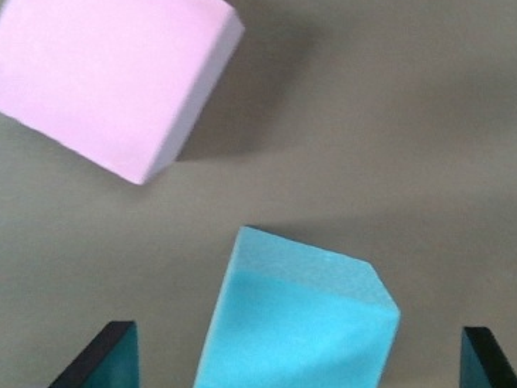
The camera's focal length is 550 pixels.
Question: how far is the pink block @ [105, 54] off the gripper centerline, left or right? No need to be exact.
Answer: 2 in to the left

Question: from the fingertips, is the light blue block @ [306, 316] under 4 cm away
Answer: Yep

